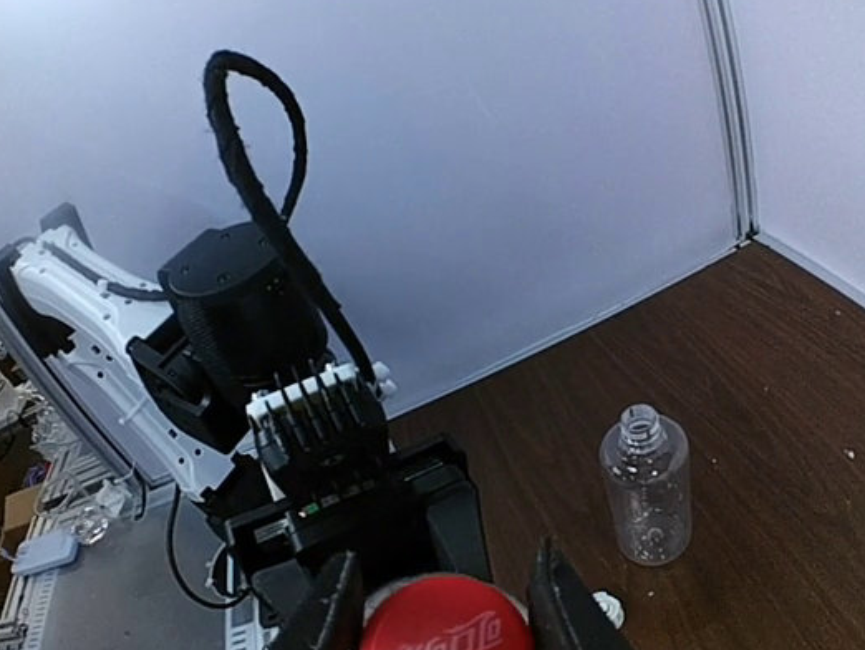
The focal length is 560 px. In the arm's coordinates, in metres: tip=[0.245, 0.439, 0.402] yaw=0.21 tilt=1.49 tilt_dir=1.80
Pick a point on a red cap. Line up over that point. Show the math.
Red cap: at (449, 625)
Where the gripper would land: below the image
Offset right in the image ≈ 0.002 m
Offset up in the image ≈ -0.013 m, ignoring height (the point only appears above the landing spot because of the viewpoint)
Image right, in the arm's axes = (cos(yaw), sin(yaw)) = (cos(0.21), sin(0.21)) = (0.978, 0.208)
Image up, in the arm's axes = (-sin(yaw), cos(yaw)) = (-0.208, 0.978)
Move = offset right · image right + offset up · image up = 0.002 · (0.978, 0.208) + (-0.013) · (-0.208, 0.978) = (0.005, -0.012) m
Goal = tip + move = (0.245, 0.439) + (0.005, -0.012) = (0.250, 0.427) m
Length of the move = √(0.005² + (-0.012)²) = 0.013 m
Lined up to begin with (within 0.02 m)? 0.013 < 0.02, so yes
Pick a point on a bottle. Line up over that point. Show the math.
Bottle: at (645, 455)
Where the gripper would land: below the image
Offset right in the image ≈ 0.075 m
Offset up in the image ≈ 0.206 m
Image right, in the arm's axes = (cos(yaw), sin(yaw)) = (cos(0.21), sin(0.21)) = (0.978, 0.208)
Image up, in the arm's axes = (-sin(yaw), cos(yaw)) = (-0.208, 0.978)
Move = offset right · image right + offset up · image up = 0.075 · (0.978, 0.208) + 0.206 · (-0.208, 0.978) = (0.031, 0.217) m
Goal = tip + move = (0.245, 0.439) + (0.031, 0.217) = (0.276, 0.656) m
Length of the move = √(0.031² + 0.217²) = 0.219 m
Lined up to begin with (within 0.02 m)? 0.219 ≥ 0.02, so no
